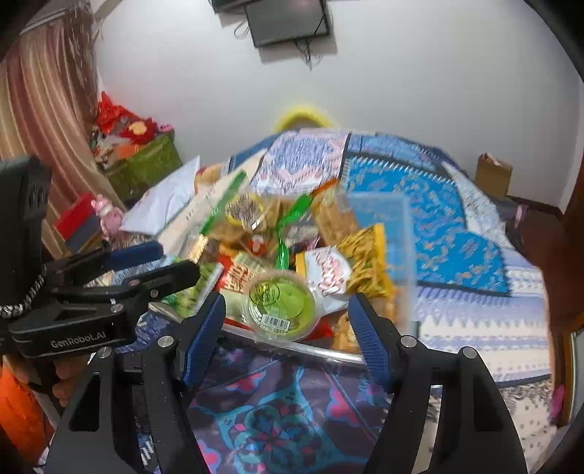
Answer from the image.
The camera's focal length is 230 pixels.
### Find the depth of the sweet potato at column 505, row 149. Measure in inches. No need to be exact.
No sweet potato in view

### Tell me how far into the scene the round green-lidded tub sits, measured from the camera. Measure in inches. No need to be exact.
6 inches

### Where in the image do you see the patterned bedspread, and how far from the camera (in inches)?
column 438, row 218, 11 inches

